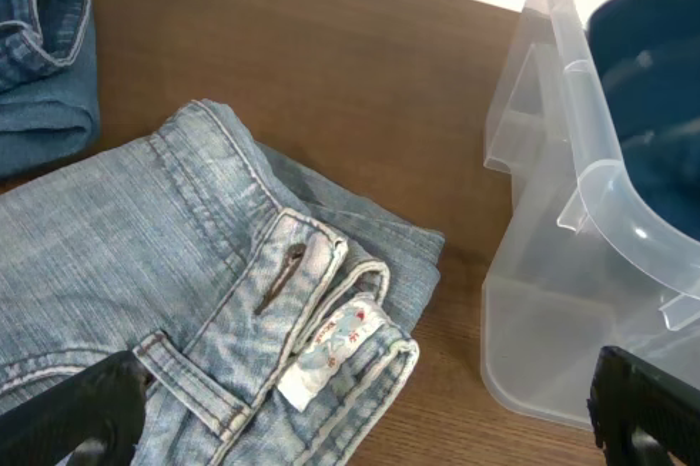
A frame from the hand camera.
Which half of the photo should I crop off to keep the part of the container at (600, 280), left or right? left
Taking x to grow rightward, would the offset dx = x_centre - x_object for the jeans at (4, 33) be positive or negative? positive
